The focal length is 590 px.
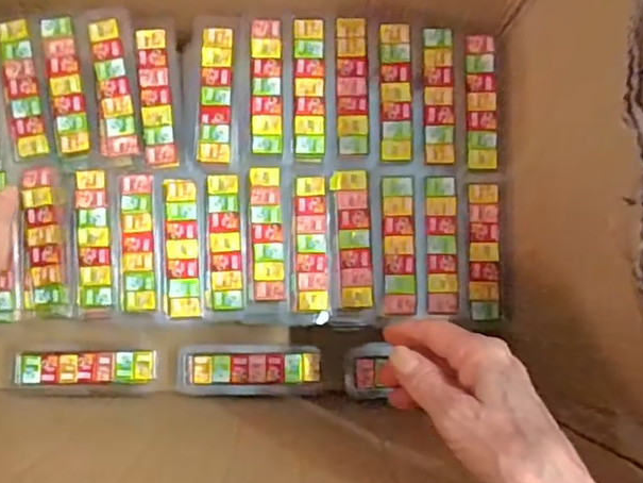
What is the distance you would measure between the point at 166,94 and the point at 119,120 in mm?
48

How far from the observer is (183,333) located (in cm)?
60.7

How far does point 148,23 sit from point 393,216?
279mm

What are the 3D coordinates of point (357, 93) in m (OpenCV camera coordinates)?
(0.032, -0.131, 0.538)

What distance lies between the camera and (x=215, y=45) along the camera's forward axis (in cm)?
54.3

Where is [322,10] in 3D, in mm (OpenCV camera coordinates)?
(0, -205, 544)

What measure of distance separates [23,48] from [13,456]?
0.353 meters

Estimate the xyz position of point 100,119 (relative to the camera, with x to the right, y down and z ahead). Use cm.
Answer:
(-19.8, -10.8, 53.4)

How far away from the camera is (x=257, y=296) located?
0.528 meters

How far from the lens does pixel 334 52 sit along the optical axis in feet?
1.773

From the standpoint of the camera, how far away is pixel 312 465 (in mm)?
393

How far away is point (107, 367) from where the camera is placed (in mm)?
546

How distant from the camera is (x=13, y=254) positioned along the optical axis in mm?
517

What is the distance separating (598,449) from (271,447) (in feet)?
0.721

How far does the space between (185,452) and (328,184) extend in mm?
258

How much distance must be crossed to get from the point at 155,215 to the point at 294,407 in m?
0.217

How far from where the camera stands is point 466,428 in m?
0.271

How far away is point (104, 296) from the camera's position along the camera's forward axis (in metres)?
0.508
